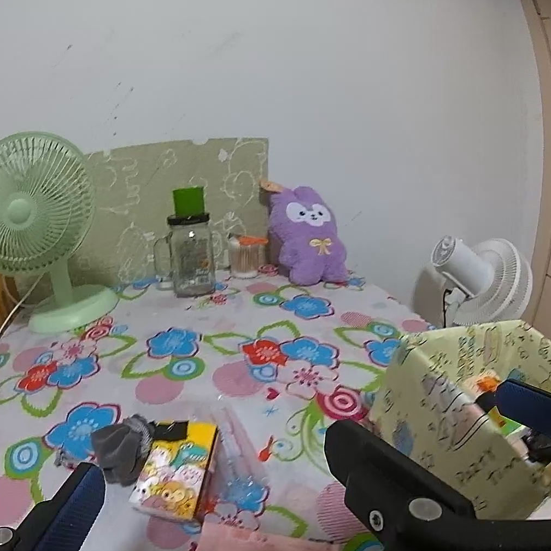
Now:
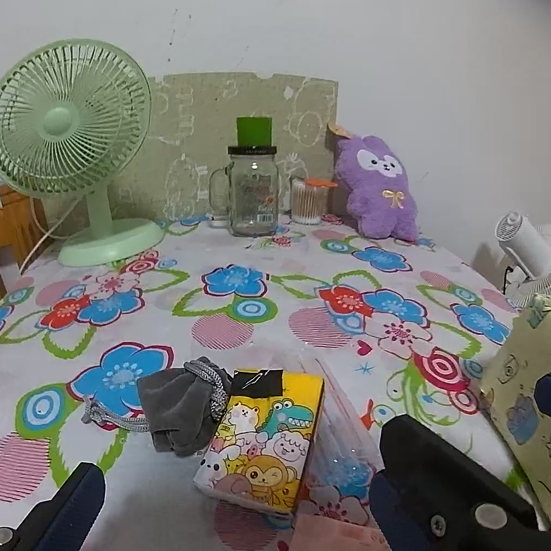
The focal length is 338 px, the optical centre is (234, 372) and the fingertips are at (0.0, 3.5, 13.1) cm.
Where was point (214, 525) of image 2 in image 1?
[146, 532]
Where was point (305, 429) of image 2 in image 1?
[202, 461]
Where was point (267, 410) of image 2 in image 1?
[176, 450]
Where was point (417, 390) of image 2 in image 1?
[315, 424]
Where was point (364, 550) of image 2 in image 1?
[250, 547]
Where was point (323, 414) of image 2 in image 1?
[222, 450]
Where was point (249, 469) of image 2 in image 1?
[164, 491]
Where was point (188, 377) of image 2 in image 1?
[124, 430]
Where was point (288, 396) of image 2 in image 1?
[191, 439]
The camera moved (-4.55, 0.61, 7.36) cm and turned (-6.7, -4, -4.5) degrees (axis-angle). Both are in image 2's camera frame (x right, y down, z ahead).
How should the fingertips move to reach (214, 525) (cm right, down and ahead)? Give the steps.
Match in image 1: (146, 532)
Lens distortion: too large to triangulate
Depth: about 16.1 cm
Right of the camera: about -1.1 cm
Down from the camera: about 7.9 cm
Offset = (right, down, depth) - fingertips = (-1.1, 7.9, 16.1) - (0.0, 3.5, 13.1) = (-1.1, 4.4, 3.0) cm
Between the fingers? no
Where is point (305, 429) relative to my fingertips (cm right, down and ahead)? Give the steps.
Match in image 1: (202, 461)
Lens distortion: small
Without the rotation = (202, 461) rotated by (6.7, 4, 4.5) degrees = (221, 418)
Parallax in x = 221 - 305 = -84 px
Pixels from centre = 221 - 234 = -13 px
Depth = (focal length * move right - pixels from centre * move ahead) / parallax = (338 * (-4.55) - (-13) * 7.36) / (-84) = (-1537.9 - (-95.68)) / (-84) = -1442.22 / (-84) = 17.2 cm
Right of the camera: about 3.7 cm
Down from the camera: about 3.0 cm
Offset = (right, down, depth) - fingertips = (3.7, 3.0, 17.2) - (0.0, 3.5, 13.1) = (3.7, -0.5, 4.1) cm
Between the fingers? no
